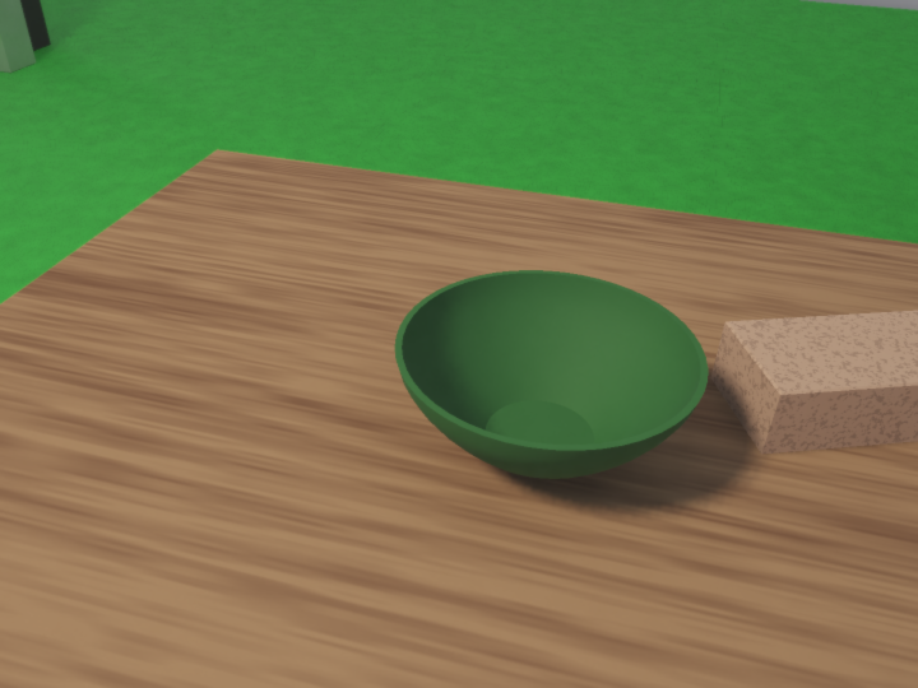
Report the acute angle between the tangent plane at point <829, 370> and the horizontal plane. Approx. 0°
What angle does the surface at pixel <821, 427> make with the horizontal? Approx. 90°
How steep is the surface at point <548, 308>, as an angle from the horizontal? Approx. 57°
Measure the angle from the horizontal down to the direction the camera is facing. Approx. 35°
